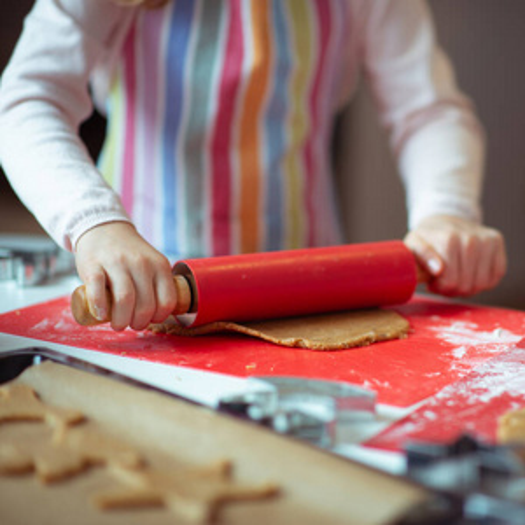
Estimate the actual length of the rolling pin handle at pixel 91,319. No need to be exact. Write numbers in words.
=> Nine centimetres.
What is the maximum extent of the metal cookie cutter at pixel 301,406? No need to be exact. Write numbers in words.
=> Ten centimetres.
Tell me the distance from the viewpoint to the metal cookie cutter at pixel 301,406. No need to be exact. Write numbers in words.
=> Seventy-one centimetres.
